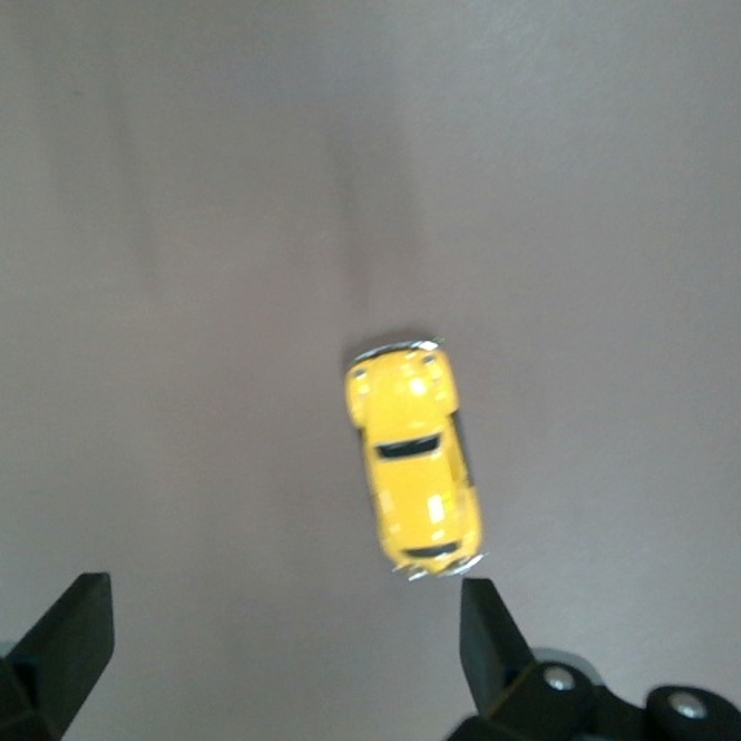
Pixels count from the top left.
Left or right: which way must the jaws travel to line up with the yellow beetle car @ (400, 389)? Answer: right
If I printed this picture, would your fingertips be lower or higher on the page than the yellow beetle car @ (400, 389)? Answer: lower
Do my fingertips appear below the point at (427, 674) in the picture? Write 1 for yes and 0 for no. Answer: 0
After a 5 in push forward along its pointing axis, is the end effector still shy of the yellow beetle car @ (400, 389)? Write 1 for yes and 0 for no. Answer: 0
